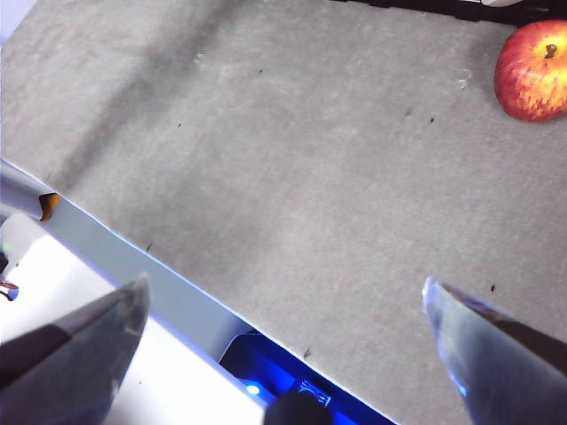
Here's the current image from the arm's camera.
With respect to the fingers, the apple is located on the right.
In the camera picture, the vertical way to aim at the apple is up.
